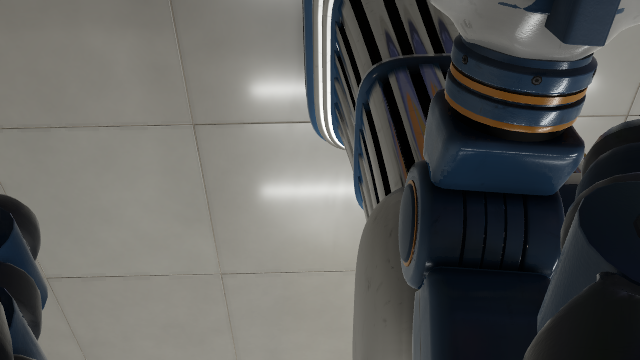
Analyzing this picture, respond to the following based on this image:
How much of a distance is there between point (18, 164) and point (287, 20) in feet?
2.949

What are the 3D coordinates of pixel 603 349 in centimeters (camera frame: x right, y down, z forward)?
(3.3, 2.0, 6.1)

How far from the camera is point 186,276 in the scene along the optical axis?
5.966 ft

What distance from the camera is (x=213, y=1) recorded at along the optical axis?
1244 mm

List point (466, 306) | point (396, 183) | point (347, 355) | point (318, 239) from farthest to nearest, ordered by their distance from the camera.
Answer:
1. point (347, 355)
2. point (318, 239)
3. point (396, 183)
4. point (466, 306)

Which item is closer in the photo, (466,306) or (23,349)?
(23,349)

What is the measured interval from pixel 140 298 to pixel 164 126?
751mm

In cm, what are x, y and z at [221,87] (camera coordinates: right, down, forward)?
(-26.0, -24.4, 138.1)

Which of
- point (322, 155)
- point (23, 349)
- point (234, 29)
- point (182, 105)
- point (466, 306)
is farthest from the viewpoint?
point (322, 155)

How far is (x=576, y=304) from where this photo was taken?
0.229 ft

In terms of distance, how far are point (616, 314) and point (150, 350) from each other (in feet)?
7.311

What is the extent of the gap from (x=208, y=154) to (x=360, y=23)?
28.55 inches

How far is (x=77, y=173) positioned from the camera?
154.2 cm

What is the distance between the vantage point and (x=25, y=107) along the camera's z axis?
1.406m

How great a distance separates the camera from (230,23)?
127.7cm

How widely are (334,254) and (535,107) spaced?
158.2 centimetres

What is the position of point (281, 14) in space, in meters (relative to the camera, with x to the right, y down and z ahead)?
(-0.093, -0.400, 1.265)

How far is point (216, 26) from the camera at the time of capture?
4.201 ft

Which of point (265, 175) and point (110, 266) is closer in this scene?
point (265, 175)

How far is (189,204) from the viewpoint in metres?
1.622

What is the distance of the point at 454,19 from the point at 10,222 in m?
0.174

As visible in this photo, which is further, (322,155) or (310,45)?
(322,155)

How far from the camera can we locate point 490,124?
0.718ft
